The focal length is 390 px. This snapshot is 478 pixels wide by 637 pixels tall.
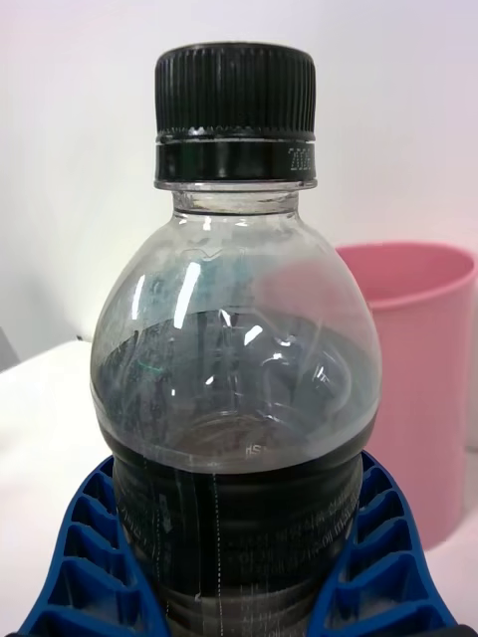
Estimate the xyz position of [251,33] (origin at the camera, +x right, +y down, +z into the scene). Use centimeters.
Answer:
(1.6, -27.6, 37.0)

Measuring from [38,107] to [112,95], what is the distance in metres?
0.217

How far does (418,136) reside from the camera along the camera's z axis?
1.037 feet

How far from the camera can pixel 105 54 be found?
1.658 ft

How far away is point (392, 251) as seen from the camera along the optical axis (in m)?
0.348

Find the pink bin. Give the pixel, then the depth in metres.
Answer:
[418,348], 0.239 metres

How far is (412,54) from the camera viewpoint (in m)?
0.297

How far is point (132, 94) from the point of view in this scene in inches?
19.76

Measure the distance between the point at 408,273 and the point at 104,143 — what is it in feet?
1.568

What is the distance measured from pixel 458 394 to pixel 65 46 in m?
0.655

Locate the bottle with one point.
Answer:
(235,378)

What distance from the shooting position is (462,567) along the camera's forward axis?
0.962ft

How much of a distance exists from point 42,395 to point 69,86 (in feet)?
1.672

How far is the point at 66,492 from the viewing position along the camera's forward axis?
17.83 inches

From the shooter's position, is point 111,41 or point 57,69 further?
point 57,69

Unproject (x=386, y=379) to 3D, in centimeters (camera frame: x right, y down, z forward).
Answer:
(9.7, 3.7, 24.9)

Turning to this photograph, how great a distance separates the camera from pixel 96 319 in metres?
0.847

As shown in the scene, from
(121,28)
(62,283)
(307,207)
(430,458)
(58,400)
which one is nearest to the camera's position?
(430,458)

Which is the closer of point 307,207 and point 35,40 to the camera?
point 307,207
